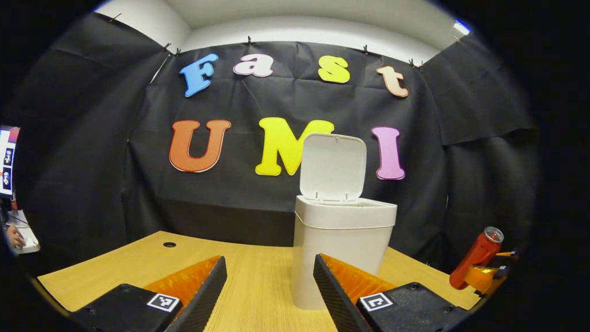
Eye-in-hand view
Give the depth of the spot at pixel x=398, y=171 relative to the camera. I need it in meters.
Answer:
0.770 meters.
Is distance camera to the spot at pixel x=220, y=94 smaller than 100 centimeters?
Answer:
Yes.
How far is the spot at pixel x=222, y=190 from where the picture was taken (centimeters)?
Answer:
68.8 centimeters.
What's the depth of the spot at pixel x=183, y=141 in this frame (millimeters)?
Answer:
700 millimeters.
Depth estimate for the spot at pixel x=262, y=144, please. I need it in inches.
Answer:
29.9 inches.
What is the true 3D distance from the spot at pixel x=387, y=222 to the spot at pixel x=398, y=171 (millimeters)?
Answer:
635 millimeters.
